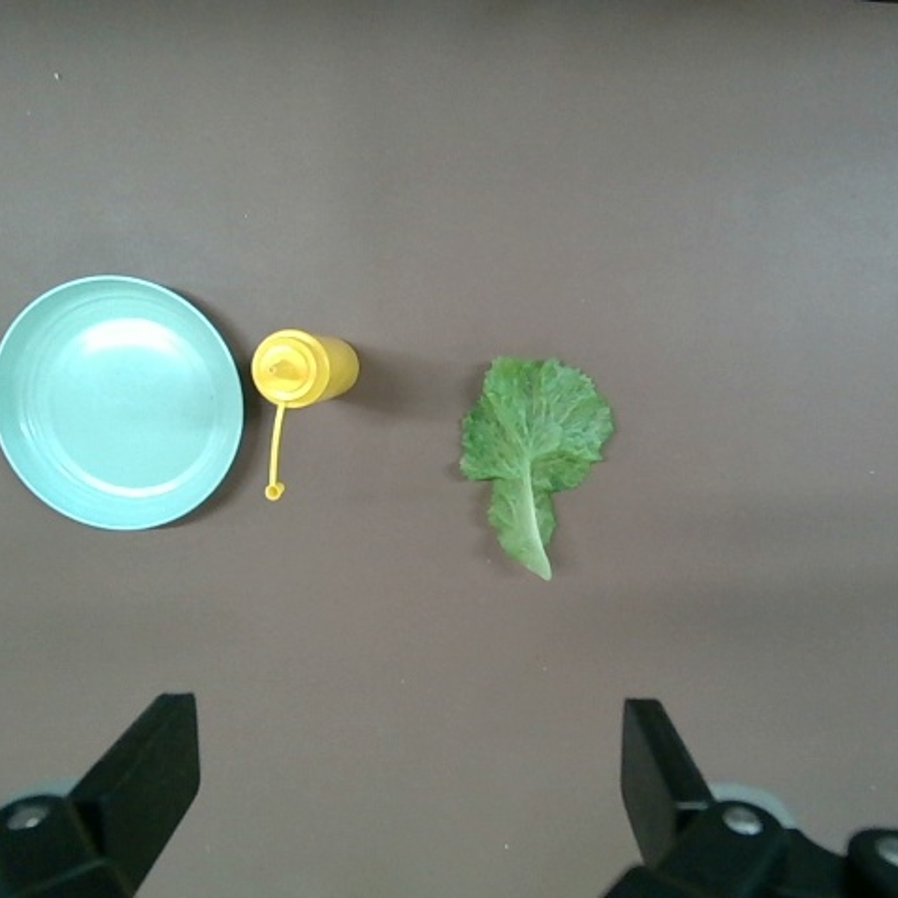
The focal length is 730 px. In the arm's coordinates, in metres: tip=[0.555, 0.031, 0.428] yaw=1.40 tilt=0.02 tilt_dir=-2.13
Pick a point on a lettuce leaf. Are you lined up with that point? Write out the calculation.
Lettuce leaf: pixel (537, 429)
Where the gripper would land: (455, 468)
Error right in the picture ≈ 0.064 m
Error up in the picture ≈ 0.032 m
Picture right, in the arm's axes = (cos(yaw), sin(yaw)) = (cos(1.40), sin(1.40)) = (0.170, 0.985)
Picture up, in the arm's axes = (-sin(yaw), cos(yaw)) = (-0.985, 0.170)
Move = error right × picture right + error up × picture up = 0.064 × (0.170, 0.985) + 0.032 × (-0.985, 0.170) = (-0.021, 0.068) m
Target = tip + move = (0.555, 0.031) + (-0.021, 0.068) = (0.534, 0.099) m
Length of the move = √((-0.021)² + 0.068²) = 0.071 m
Lined up (within 0.02 m)? 0.071 ≥ 0.02, so no
